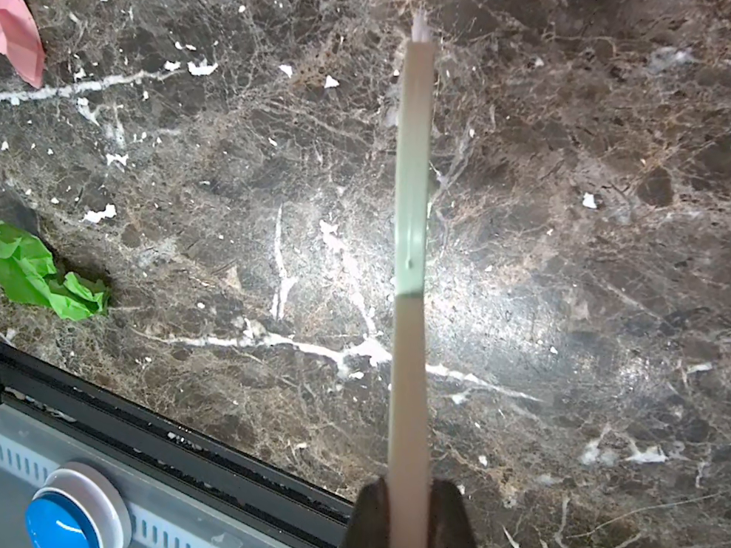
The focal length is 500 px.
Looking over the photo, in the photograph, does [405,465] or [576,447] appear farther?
[576,447]

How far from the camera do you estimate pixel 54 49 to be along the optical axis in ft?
1.117

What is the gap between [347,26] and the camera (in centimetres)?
25.8

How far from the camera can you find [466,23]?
234mm

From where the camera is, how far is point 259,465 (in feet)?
1.255

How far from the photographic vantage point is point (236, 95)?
0.973ft

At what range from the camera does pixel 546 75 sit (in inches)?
8.94

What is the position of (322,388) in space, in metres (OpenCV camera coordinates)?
(-0.026, 0.069, 0.338)

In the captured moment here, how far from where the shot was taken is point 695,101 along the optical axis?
8.14 inches

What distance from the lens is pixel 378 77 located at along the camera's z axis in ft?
0.852

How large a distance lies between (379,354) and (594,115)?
177 mm

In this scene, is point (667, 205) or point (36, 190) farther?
point (36, 190)

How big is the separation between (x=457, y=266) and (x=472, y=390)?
0.071m

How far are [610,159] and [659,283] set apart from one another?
0.207 feet

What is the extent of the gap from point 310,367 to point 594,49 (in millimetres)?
241

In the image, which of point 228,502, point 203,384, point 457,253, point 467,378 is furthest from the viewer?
point 228,502

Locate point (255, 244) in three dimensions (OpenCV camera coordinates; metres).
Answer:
(-0.069, -0.019, 0.325)

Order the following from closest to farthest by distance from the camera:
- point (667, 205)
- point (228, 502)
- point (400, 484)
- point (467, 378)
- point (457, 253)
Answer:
point (400, 484) < point (667, 205) < point (457, 253) < point (467, 378) < point (228, 502)

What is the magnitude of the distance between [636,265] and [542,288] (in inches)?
1.87

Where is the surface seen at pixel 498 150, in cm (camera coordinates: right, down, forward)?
(6.9, -5.9, 24.7)

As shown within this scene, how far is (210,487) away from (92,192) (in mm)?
228

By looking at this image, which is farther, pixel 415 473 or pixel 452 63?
pixel 452 63

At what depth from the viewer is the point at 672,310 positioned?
0.781 feet
